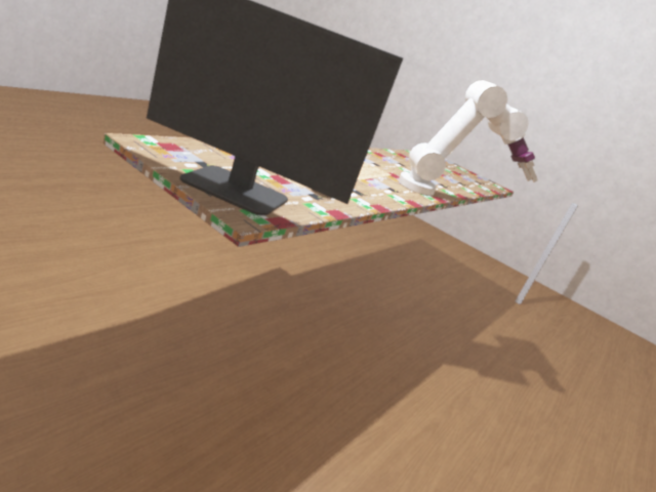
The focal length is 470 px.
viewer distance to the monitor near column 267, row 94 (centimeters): 101.0
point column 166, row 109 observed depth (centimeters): 108.6
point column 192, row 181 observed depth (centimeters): 104.0
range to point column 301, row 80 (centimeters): 97.9
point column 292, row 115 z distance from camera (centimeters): 100.9
